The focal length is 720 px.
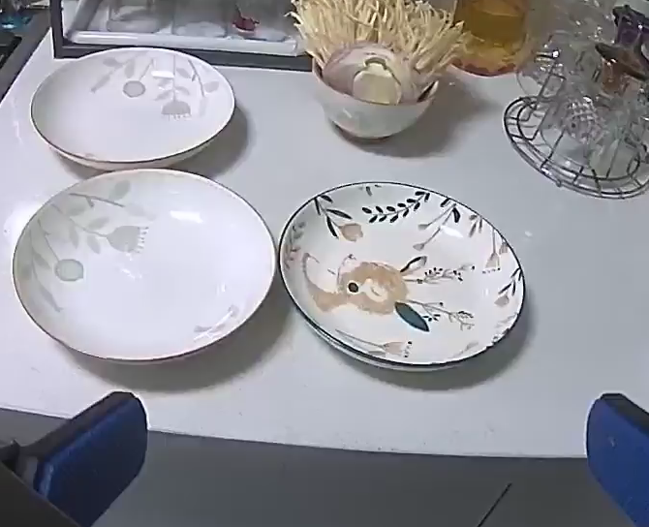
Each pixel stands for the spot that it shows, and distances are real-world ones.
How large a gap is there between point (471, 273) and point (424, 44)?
0.228 metres

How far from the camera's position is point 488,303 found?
20.97 inches

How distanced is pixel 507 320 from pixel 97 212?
1.034 ft

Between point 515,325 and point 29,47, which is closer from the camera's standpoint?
point 515,325

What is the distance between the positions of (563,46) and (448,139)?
0.152 meters

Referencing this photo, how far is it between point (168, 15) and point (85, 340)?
1.446 feet

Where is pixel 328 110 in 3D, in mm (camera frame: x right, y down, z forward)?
(3, -137, 643)

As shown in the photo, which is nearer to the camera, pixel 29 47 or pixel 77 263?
pixel 77 263

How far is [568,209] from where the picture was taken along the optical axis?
0.646 m

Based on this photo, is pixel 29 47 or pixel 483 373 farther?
pixel 29 47

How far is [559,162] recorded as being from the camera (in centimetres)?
67.6

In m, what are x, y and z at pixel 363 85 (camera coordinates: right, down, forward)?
(0.033, -0.151, 0.603)

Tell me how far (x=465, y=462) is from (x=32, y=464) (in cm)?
39.3

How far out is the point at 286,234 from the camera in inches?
20.74

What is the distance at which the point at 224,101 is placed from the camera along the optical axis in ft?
2.117

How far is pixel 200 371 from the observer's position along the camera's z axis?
473 mm

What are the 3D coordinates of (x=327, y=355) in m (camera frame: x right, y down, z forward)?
(0.002, 0.063, 0.498)

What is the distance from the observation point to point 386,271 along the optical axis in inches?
21.61

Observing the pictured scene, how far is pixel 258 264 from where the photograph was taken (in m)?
0.509

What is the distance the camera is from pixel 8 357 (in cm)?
45.6

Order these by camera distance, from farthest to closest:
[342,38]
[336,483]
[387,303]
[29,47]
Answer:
[29,47] > [342,38] > [387,303] > [336,483]

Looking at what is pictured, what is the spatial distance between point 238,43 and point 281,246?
310 millimetres

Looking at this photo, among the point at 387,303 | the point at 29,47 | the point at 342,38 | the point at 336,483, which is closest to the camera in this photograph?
the point at 336,483
